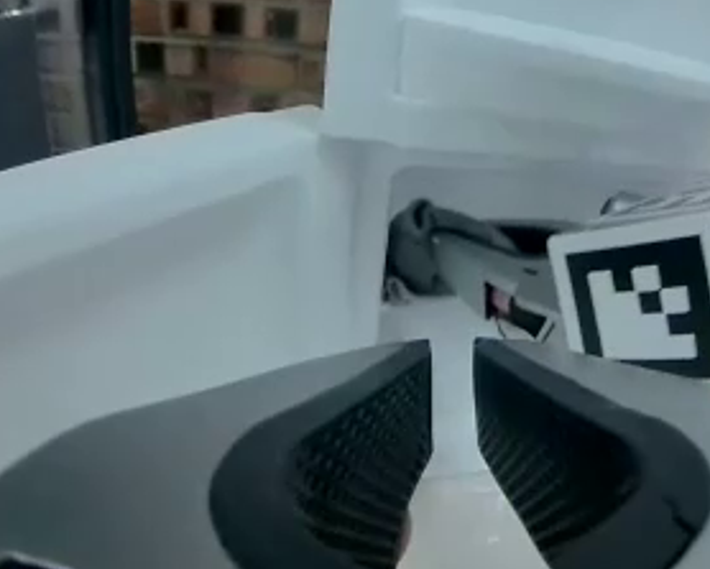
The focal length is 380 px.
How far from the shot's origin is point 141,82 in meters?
0.452

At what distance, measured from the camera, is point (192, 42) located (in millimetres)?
413

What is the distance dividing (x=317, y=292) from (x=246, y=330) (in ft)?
0.137

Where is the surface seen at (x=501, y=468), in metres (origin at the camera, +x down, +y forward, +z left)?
(0.054, 0.106, -0.038)

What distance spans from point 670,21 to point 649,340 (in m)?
0.159

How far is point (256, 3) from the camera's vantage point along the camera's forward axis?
0.377 meters

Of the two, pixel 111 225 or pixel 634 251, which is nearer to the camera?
pixel 634 251

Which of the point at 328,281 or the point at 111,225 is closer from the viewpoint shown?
the point at 111,225

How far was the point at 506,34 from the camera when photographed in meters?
0.102

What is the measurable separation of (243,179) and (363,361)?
0.280 ft

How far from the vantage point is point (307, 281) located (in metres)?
0.211

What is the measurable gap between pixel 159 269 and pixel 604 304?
0.164m

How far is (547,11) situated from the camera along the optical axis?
12.3 centimetres

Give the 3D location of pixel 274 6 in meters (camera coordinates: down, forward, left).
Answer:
(-0.311, 0.378, 0.113)

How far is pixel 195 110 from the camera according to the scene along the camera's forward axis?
47.6cm

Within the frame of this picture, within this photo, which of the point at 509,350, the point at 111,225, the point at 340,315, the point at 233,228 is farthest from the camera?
the point at 340,315

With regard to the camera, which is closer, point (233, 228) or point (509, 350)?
point (509, 350)

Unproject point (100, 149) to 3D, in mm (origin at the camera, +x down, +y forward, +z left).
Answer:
(-42, 133, 97)

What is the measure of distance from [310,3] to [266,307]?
36.9cm

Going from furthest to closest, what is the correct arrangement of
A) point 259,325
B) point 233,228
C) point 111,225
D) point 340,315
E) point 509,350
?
point 340,315, point 259,325, point 233,228, point 111,225, point 509,350

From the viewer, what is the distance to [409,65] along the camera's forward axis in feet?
0.399

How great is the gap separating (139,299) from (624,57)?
0.211 meters

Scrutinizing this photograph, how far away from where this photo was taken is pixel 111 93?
0.324m
